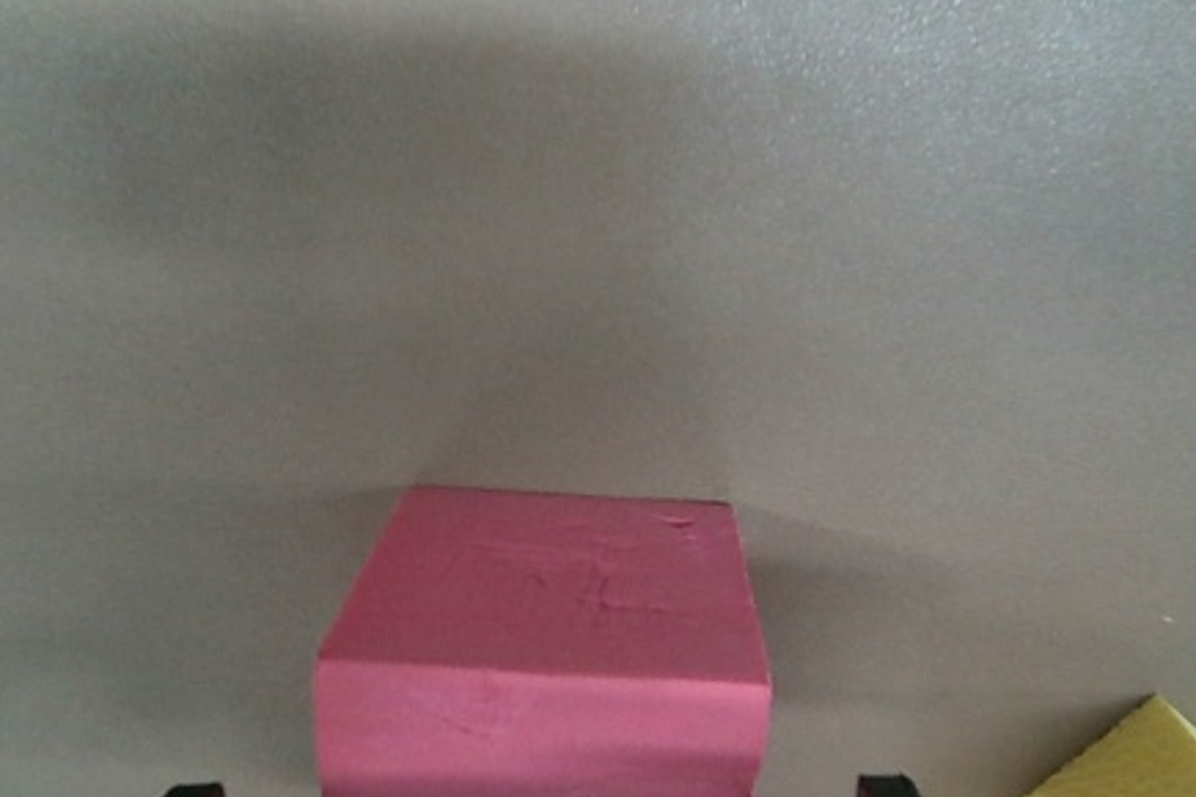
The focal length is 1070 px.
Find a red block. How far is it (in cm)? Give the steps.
Location: (548, 787)
Edge pixels: (316, 745), (761, 771)
Size in pixels = sqrt((761 - 316)^2 + (771 - 745)^2) = 446 px
Actual size ≈ 5.9 cm
Distance = focal length * actual size / size in pixels = 1070 * 5.9 / 446 = 14.2 cm
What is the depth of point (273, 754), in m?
0.21
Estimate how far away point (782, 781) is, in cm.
21.0
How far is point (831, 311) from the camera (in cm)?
18.0
